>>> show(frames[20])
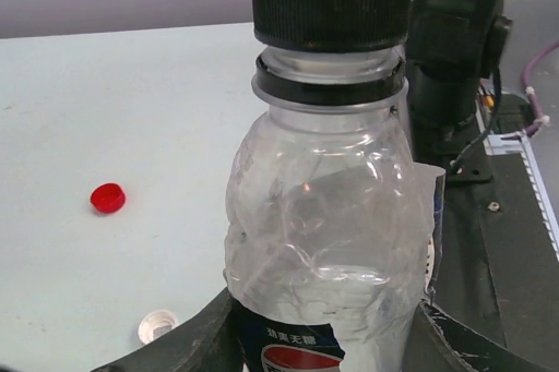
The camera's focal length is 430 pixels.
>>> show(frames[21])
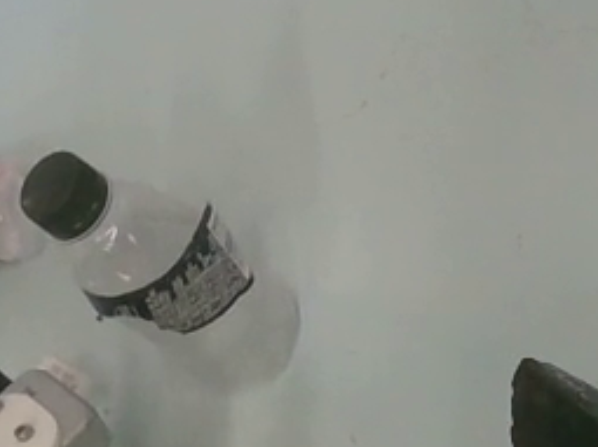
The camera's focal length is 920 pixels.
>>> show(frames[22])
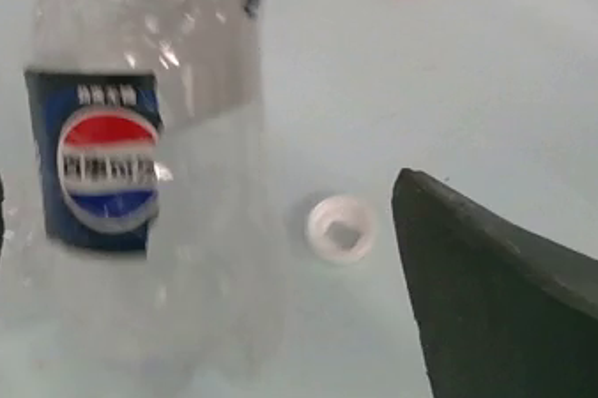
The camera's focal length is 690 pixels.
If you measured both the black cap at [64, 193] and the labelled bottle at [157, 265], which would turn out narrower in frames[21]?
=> the black cap
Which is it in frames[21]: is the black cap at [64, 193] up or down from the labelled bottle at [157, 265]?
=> up
